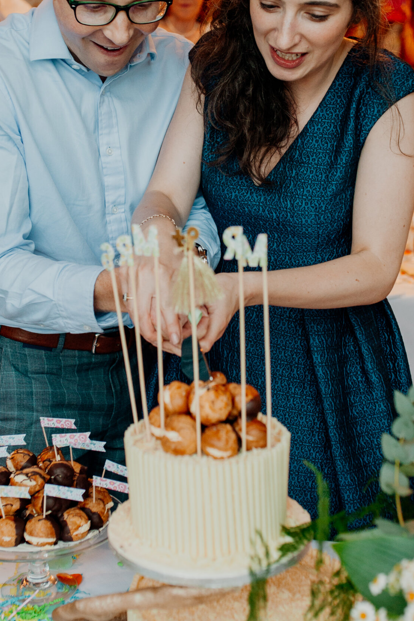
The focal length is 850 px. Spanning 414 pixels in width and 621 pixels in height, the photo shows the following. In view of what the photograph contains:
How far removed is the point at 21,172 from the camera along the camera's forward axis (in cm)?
155

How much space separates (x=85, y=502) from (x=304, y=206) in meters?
0.66

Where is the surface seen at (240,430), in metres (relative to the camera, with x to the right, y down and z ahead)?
(0.04, 0.14, 1.02)

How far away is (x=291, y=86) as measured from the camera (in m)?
1.59

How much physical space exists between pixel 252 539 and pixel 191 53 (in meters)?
1.06

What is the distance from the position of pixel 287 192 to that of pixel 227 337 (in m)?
0.32

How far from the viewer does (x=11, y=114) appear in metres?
1.56

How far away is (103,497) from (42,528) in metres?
0.13

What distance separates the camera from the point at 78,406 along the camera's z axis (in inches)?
67.5

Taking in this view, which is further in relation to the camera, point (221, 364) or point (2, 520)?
point (221, 364)

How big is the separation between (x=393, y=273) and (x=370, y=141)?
244 millimetres

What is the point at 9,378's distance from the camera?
66.6 inches

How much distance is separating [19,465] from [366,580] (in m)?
0.70

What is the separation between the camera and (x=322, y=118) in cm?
155

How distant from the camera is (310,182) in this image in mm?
1555

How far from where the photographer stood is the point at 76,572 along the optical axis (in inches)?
53.5

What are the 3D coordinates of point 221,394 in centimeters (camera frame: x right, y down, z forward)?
(2, 10, 102)

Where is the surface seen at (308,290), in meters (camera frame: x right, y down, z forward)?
(0.17, -0.03, 1.39)

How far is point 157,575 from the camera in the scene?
0.95 m

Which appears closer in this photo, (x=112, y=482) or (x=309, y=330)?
(x=112, y=482)

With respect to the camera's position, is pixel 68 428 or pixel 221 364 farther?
pixel 221 364
